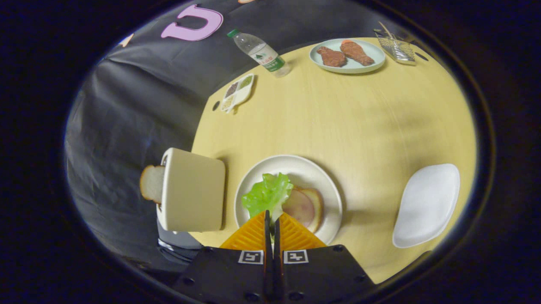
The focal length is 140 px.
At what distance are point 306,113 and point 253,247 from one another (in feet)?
0.898

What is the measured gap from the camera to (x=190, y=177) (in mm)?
279

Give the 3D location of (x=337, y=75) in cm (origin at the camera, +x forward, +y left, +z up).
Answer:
(25.7, -15.3, 21.0)

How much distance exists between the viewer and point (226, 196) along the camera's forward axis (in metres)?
0.342

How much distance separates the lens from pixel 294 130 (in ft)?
0.916

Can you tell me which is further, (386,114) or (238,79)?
(238,79)

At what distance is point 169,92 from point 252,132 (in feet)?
2.303

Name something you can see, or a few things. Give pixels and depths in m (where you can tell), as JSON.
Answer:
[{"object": "ruffled green lettuce leaf", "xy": [266, 196]}, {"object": "bread slice", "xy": [316, 204], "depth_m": 0.186}, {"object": "round white plate", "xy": [331, 187], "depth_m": 0.180}]

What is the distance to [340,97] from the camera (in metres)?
0.237

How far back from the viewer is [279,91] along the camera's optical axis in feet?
1.140

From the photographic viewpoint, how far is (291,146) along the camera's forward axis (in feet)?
0.884

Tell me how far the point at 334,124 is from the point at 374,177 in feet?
0.414

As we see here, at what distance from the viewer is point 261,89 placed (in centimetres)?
40.3

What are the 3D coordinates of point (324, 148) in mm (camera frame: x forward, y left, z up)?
(228, -92, 7)

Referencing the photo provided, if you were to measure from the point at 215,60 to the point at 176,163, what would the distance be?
2.014 feet

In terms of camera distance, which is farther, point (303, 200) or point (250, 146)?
point (250, 146)

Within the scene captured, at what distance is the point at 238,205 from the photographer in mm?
272

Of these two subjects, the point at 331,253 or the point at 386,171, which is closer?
the point at 331,253
